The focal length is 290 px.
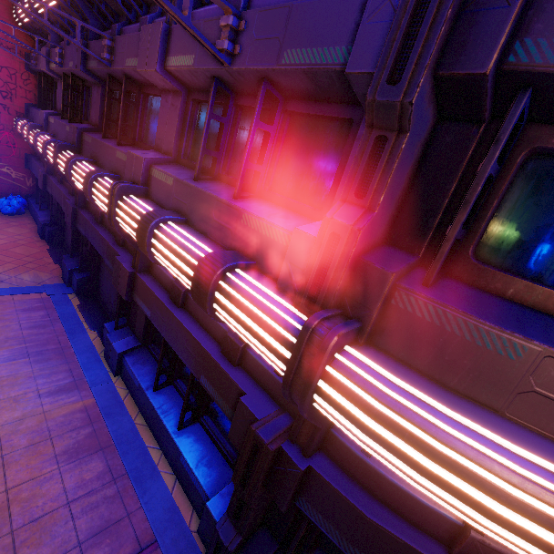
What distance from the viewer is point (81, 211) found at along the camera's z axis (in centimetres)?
926

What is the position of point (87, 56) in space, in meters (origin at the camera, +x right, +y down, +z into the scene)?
(-5.28, -6.14, 8.03)

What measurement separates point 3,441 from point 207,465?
12.5ft

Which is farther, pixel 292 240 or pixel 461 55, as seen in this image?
pixel 292 240

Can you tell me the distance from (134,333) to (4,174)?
14.7 metres

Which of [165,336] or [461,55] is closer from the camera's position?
[461,55]

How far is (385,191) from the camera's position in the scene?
253 centimetres

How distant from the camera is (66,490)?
4.95 metres

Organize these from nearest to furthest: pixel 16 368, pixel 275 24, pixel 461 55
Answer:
pixel 461 55 < pixel 275 24 < pixel 16 368

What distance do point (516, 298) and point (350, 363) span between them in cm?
160

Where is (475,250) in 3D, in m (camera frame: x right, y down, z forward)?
(1.94, -0.26, 2.90)

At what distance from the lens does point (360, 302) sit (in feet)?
8.91

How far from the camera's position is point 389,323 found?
2.69m

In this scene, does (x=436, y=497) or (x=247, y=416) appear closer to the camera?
(x=436, y=497)

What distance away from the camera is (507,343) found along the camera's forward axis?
2.25 m

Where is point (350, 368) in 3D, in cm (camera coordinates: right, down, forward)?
(61, 76, 245)

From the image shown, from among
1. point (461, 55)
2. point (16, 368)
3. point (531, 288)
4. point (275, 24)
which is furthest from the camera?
point (16, 368)

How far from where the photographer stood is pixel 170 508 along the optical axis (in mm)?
5159

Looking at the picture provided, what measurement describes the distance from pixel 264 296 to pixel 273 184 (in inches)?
83.5

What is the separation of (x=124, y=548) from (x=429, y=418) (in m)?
5.29

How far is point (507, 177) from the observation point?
2518 mm

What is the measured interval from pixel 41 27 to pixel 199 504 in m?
17.7

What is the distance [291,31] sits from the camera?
3.27 metres
